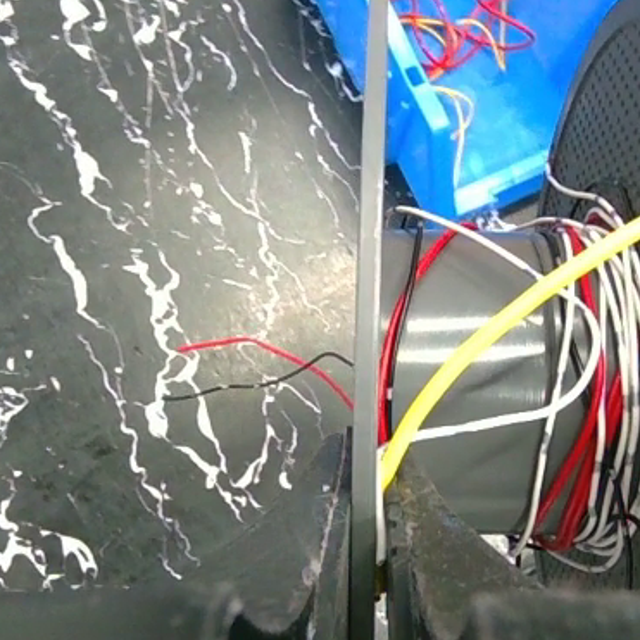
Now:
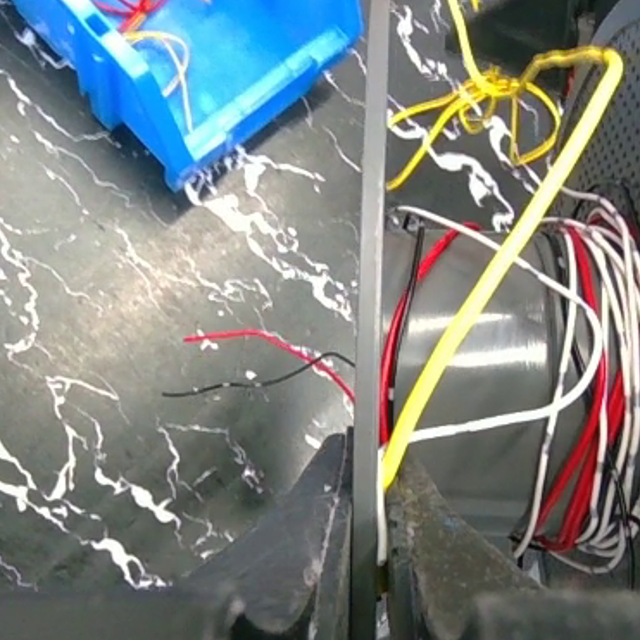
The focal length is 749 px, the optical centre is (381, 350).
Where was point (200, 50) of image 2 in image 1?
[483, 114]
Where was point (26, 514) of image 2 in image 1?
[211, 493]
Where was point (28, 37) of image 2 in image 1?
[336, 68]
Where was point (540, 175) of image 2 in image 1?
out of view
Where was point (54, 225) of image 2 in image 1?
[310, 239]
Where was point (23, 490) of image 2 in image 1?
[214, 470]
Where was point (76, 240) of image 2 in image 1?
[325, 258]
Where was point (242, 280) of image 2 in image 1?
hidden
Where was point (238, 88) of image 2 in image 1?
[511, 157]
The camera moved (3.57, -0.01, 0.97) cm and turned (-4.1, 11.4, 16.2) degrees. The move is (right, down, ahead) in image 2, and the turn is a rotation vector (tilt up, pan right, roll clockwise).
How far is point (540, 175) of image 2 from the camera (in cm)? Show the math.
Same point in image 1: out of view, so can't triangulate
Estimated depth ≈ 55.3 cm
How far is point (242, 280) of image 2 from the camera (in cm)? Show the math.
Same point in image 1: hidden, so can't triangulate
Estimated depth ≈ 47.7 cm
